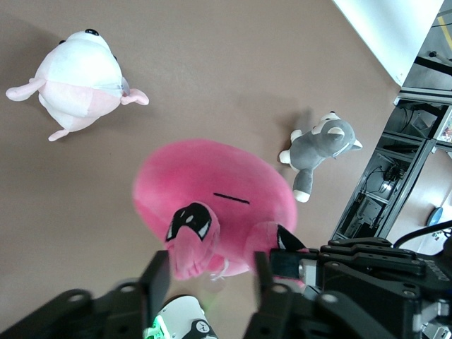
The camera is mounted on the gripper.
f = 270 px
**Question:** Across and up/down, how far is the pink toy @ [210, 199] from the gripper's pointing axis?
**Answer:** left by 0.007m; up by 0.027m

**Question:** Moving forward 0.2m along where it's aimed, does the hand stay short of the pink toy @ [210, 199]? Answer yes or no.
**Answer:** no

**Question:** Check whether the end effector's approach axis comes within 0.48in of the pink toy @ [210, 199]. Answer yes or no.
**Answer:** no

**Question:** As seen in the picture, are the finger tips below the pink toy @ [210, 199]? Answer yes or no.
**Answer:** yes

